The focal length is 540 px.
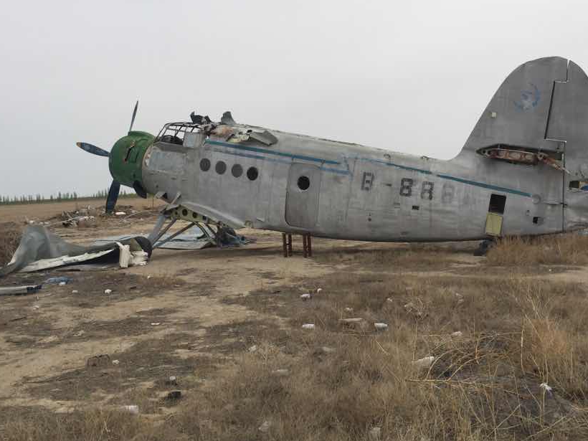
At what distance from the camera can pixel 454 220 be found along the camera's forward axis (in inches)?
506

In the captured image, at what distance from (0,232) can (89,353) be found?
35.2ft

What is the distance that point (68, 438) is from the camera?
395 centimetres

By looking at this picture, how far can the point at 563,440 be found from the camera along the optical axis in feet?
11.5

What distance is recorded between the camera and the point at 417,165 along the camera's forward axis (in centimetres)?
1313

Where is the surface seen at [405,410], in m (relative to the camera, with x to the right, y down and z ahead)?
(0.82, 1.39, 3.99)

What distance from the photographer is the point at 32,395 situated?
5.02 meters

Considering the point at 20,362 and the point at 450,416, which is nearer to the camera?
the point at 450,416

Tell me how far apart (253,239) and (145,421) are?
1564cm

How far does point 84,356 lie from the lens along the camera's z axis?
6.20 metres

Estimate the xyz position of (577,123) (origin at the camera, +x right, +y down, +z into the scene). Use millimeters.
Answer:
(6617, -2258, 12258)

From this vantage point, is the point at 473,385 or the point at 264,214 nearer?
the point at 473,385

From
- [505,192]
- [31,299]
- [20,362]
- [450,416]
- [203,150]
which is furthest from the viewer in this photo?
[203,150]

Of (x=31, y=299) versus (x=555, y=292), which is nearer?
(x=555, y=292)

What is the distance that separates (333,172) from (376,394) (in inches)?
392

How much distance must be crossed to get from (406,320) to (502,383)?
7.71 feet

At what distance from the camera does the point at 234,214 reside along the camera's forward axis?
48.4 feet

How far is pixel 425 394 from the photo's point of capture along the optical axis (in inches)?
163

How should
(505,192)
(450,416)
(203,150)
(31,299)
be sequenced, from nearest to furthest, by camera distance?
1. (450,416)
2. (31,299)
3. (505,192)
4. (203,150)

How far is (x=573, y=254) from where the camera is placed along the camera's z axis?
37.1ft

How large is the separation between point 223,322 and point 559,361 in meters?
4.28

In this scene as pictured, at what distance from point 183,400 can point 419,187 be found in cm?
959

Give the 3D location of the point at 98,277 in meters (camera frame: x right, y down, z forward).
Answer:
(-4.20, 1.21, 11.79)
